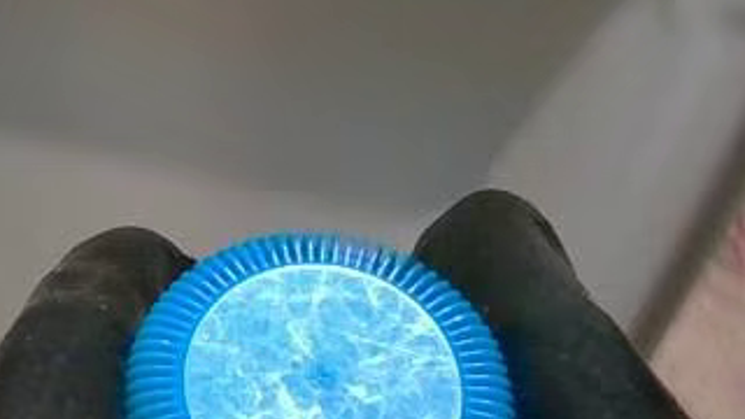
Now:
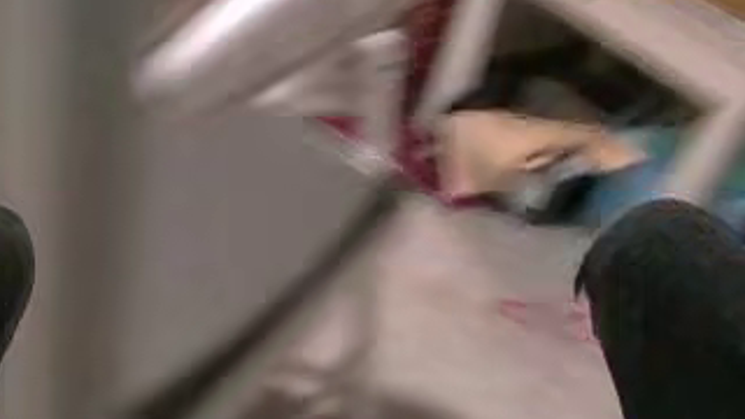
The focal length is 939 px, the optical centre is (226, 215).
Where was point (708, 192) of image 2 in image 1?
out of view
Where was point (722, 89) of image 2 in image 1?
out of view
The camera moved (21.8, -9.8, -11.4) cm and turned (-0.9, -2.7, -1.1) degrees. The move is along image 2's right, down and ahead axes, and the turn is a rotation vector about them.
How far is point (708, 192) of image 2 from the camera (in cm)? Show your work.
Same point in image 1: out of view, so can't triangulate
Depth ~ 112.2 cm
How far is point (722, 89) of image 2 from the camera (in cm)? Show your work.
Same point in image 1: out of view, so can't triangulate
Depth ~ 106.0 cm
